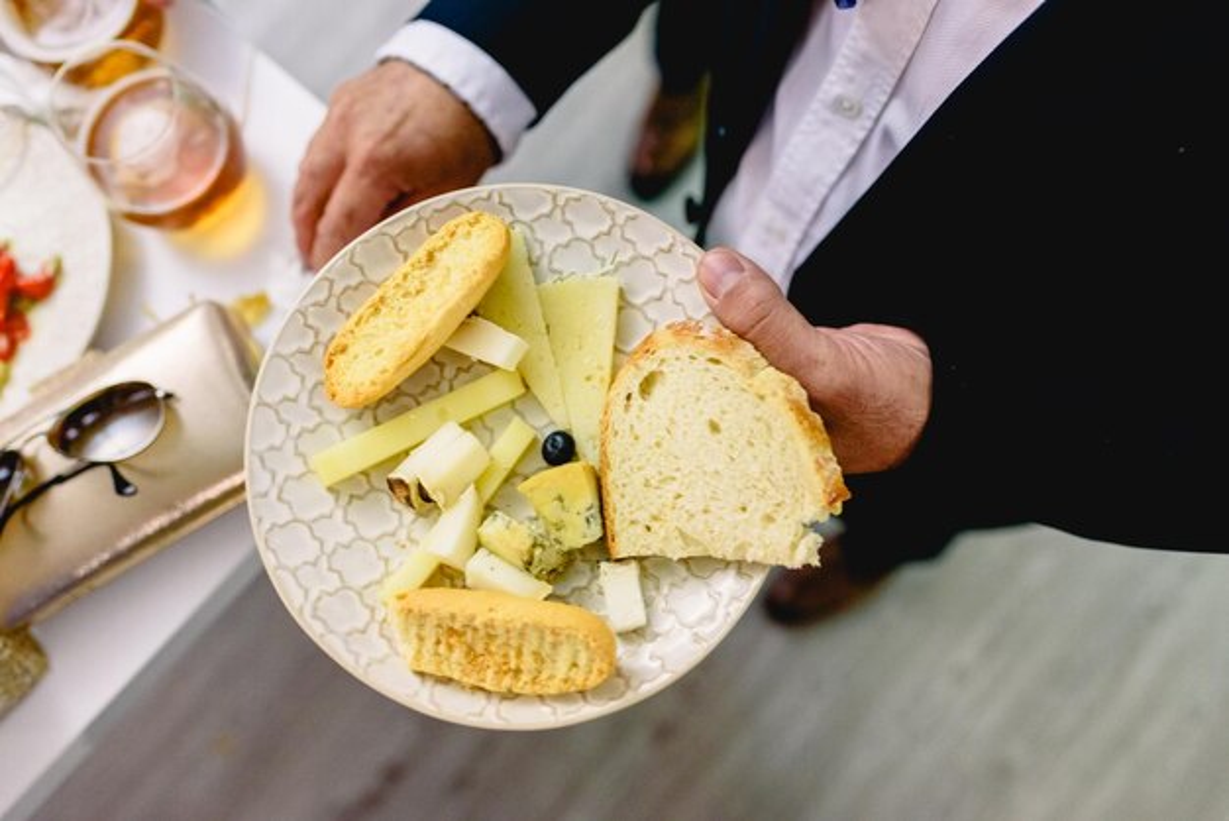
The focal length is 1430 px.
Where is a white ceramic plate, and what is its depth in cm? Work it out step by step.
Position in the image: (377, 531)
Opposite edges: (448, 719), (483, 189)
Apparent size = √((483 − 448)² + (719 − 189)²) = 531 px
Actual size ≈ 21.3 cm
Depth = focal length × actual size / apparent size = 1430 × 21.3 / 531 = 57.4 cm
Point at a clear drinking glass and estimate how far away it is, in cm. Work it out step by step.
Position in the image: (146, 134)
Opposite edges: (65, 61), (222, 203)
Apparent size = √((222 − 65)² + (203 − 61)²) = 212 px
Actual size ≈ 9.4 cm
Depth = focal length × actual size / apparent size = 1430 × 9.4 / 212 = 63.4 cm
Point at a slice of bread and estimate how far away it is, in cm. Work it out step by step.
Position in the image: (713, 454)
Opposite edges: (623, 366), (817, 554)
Apparent size = √((817 − 623)² + (554 − 366)²) = 270 px
Actual size ≈ 10.8 cm
Depth = focal length × actual size / apparent size = 1430 × 10.8 / 270 = 57.2 cm
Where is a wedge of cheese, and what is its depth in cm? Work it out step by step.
Position in the image: (415, 427)
Opposite edges: (315, 472), (519, 378)
Apparent size = √((519 − 315)² + (472 − 378)²) = 225 px
Actual size ≈ 9.1 cm
Depth = focal length × actual size / apparent size = 1430 × 9.1 / 225 = 57.8 cm
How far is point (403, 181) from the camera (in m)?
0.646
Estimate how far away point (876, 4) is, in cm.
55.5
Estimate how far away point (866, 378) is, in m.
0.580
